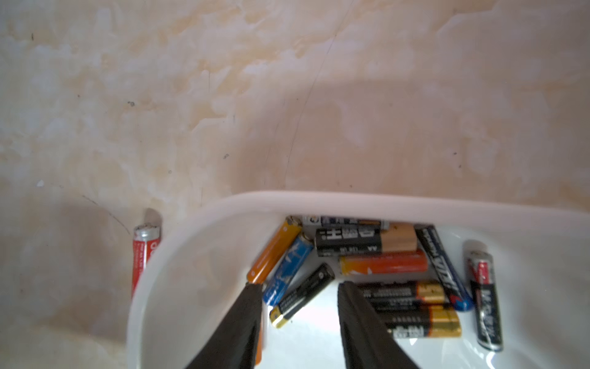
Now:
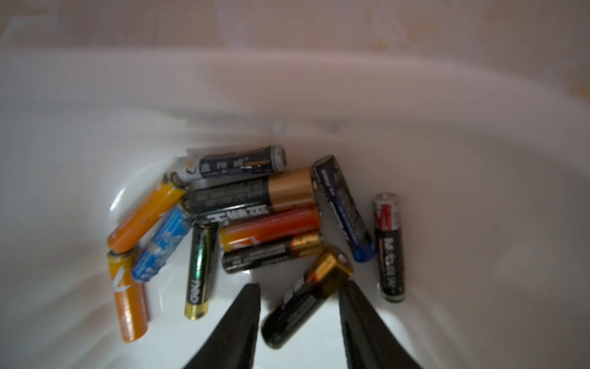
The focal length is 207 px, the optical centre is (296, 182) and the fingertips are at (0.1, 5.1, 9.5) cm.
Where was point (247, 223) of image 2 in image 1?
[364, 256]
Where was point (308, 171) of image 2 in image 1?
[413, 229]
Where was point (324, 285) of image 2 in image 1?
[433, 324]
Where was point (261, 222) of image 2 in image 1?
[377, 257]
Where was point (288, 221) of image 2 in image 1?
[400, 260]
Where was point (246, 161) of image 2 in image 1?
[360, 220]
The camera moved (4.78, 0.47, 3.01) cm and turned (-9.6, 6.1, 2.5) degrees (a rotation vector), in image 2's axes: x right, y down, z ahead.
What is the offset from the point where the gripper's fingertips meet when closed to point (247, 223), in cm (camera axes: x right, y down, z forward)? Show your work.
Same point in image 1: (364, 256)
Lens distortion: small
With the camera's turn undone = (364, 256) rotated by (9.6, -6.1, -2.5) degrees = (340, 215)
Disparity in x = 340 - 247 = 93 px
Pixels from centre = 340 - 296 = 44 px
Depth = (focal length * move right - pixels from centre * move ahead) / disparity = (207 * 4.78 - 44 * 3.01) / 93 = (989.46 - 132.44) / 93 = 857.02 / 93 = 9.2 cm
Right of the camera = (x - centre x) * depth / focal length = (247 - 296) * 9.2 / 207 = -2.2 cm
Down from the camera = (y - centre y) * depth / focal length = (223 - 182) * 9.2 / 207 = 1.8 cm
From the fingertips = (right, down, depth) - fingertips = (-2.2, 1.8, 9.2) - (0.1, 5.1, 9.5) = (-2.3, -3.3, -0.3) cm
Between the fingers? no
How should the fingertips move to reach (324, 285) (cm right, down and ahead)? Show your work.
Same point in image 1: (433, 324)
Lens distortion: small
With the camera's turn undone = (433, 324) rotated by (9.6, -6.1, -2.5) degrees = (398, 267)
Disparity in x = 398 - 324 = 74 px
Pixels from centre = 398 - 296 = 102 px
Depth = (focal length * move right - pixels from centre * move ahead) / disparity = (207 * 4.78 - 102 * 3.01) / 74 = (989.46 - 307.02) / 74 = 682.44 / 74 = 9.2 cm
Right of the camera: about 1.2 cm
Down from the camera: about 4.3 cm
From the fingertips = (right, down, depth) - fingertips = (1.2, 4.3, 9.2) - (0.1, 5.1, 9.5) = (1.1, -0.8, -0.3) cm
Between the fingers? yes
